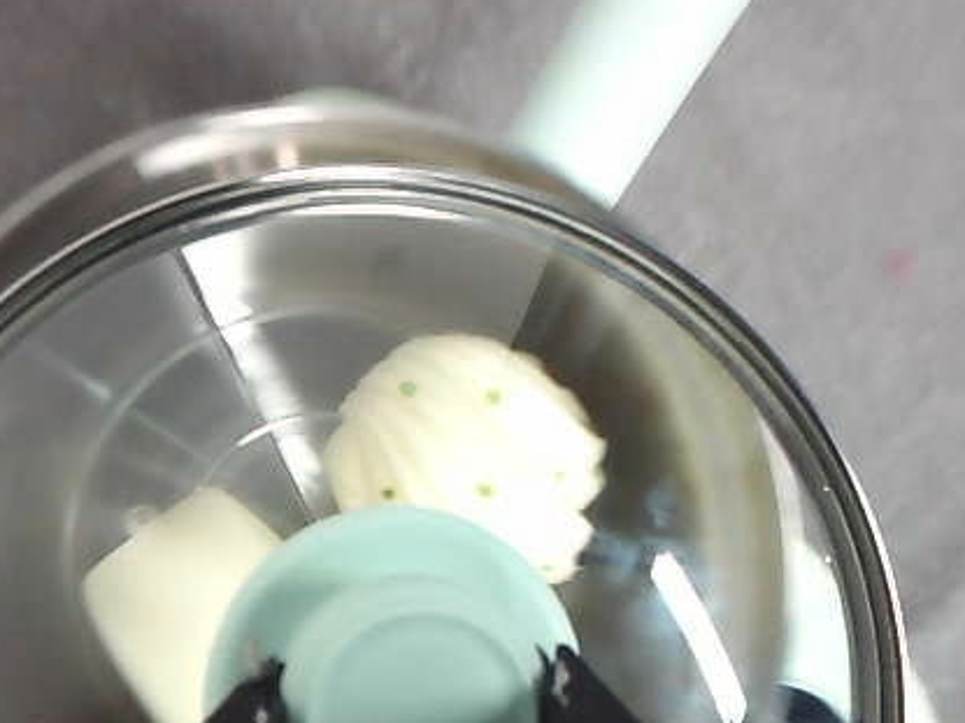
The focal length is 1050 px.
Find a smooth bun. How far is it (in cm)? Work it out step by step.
Location: (170, 605)
Edge pixels: (118, 674), (266, 526)
Size in the image = sqrt((266 - 118)^2 + (674 - 526)^2) = 209 px
Real size: about 3.7 cm
Depth = focal length * real size / size in the image = 1050 * 3.7 / 209 = 18.6 cm
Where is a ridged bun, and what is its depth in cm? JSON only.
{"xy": [466, 447], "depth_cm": 17.7}
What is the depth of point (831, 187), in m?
0.341
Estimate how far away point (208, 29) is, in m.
0.321
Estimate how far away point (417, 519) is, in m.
0.123
